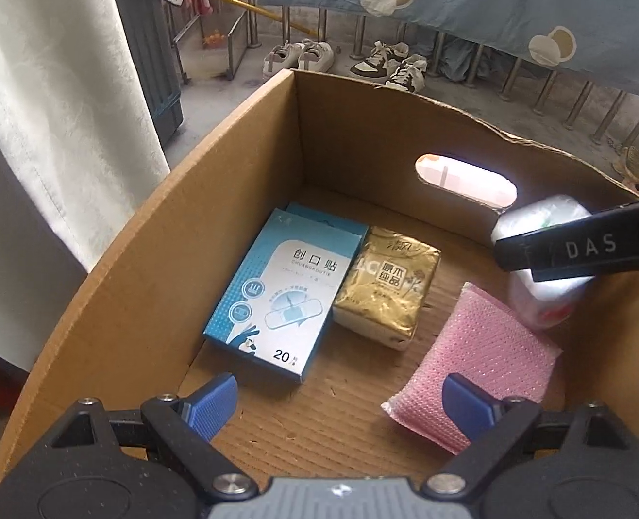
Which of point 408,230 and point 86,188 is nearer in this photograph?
point 408,230

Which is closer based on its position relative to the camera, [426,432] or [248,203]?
[426,432]

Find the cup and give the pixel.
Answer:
[547,297]

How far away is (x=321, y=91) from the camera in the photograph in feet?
0.798

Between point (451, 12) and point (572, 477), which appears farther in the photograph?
point (451, 12)

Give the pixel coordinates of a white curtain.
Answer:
(29, 108)

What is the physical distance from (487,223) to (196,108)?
3.511 ft

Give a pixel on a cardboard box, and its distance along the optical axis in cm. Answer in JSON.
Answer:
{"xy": [152, 235], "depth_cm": 16.5}

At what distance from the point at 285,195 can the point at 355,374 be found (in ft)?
0.487

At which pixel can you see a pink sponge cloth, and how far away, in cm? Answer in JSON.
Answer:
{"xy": [487, 356], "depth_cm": 20.8}

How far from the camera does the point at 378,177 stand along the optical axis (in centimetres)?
28.4

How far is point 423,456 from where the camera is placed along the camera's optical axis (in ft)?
0.658

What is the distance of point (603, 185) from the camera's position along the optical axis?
0.624 feet

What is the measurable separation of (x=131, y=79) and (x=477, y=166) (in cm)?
56.3

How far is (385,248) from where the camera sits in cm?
25.2

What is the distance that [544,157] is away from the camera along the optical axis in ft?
0.678

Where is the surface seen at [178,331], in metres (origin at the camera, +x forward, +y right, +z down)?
(0.206, -0.086, 0.042)

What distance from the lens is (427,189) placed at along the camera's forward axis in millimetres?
269

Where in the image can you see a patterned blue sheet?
[530, 6]

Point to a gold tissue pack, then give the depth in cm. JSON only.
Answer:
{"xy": [387, 289], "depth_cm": 23.5}

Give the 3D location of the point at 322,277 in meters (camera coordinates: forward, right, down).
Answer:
(0.241, 0.002, 0.012)

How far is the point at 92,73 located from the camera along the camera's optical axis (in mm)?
425

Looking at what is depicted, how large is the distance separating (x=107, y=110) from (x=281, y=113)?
17.33 inches
